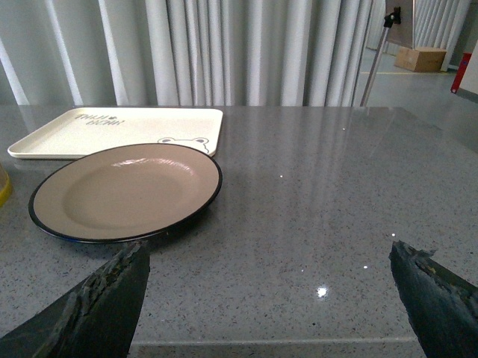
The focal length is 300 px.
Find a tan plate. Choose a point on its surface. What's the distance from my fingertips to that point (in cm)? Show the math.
Where the fingertips would meet: at (262, 249), depth ≈ 10.0 cm
Tan plate: at (127, 193), depth ≈ 39.7 cm
Forward = object depth - fingertip depth = 39.7 - 10.0 = 29.7 cm
Right of the fingertips ≈ -15.8 cm
Down from the fingertips ≈ -0.8 cm
Straight-line distance = sqrt(forward^2 + right^2 + down^2) = sqrt(29.7^2 + (-15.8)^2 + (-0.8)^2) = 33.7 cm
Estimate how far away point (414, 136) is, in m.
0.64
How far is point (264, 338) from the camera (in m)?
0.24
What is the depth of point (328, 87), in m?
0.80
